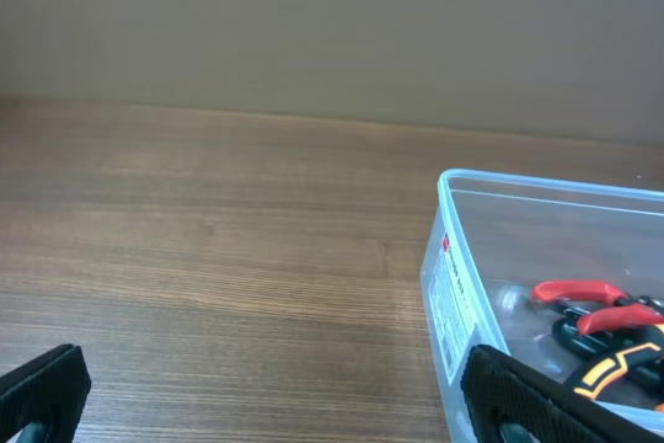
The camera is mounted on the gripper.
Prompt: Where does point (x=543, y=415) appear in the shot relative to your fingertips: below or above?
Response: Below.

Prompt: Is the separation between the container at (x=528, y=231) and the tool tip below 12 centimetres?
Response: No.

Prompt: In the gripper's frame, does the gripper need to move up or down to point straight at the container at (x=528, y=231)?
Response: Down.

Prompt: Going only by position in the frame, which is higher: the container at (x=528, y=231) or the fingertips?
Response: The container at (x=528, y=231).

